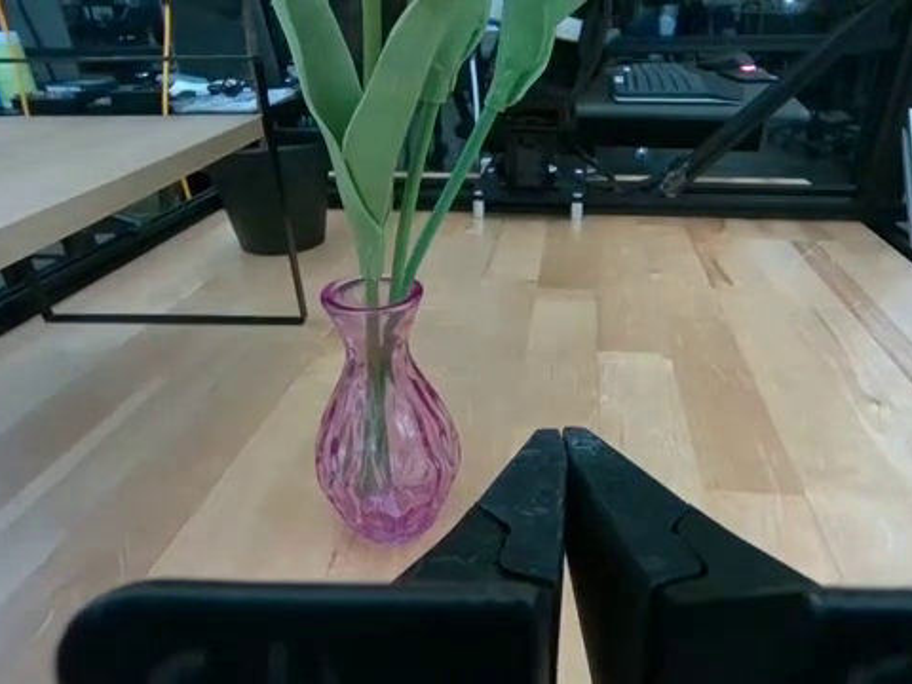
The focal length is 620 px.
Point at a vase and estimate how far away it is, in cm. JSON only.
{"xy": [386, 439], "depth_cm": 23.1}
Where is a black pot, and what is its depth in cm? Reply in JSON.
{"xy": [242, 171], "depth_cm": 53.5}
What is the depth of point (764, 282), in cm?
51.1
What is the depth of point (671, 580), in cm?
5.7
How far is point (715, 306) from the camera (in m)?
0.472
